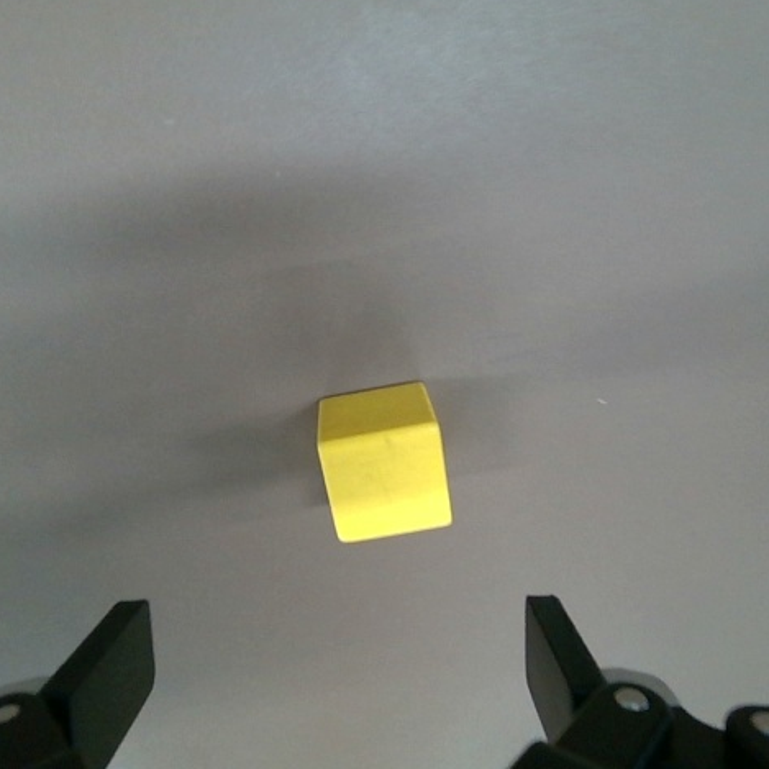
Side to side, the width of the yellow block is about 4.9 cm.
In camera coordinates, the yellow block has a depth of 25.7 cm.
